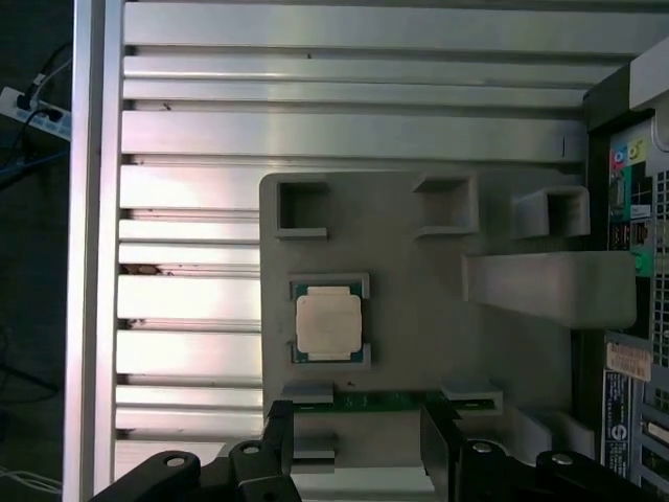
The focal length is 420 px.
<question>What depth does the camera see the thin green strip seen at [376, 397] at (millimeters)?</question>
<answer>283 millimeters</answer>
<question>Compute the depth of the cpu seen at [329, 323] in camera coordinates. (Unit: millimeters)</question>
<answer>274 millimeters</answer>
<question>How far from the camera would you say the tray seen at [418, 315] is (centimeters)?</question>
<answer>28.8 centimeters</answer>
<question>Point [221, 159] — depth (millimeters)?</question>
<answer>298 millimeters</answer>
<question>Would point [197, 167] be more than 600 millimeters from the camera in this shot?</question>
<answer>No</answer>
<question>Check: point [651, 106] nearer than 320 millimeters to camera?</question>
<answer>Yes</answer>
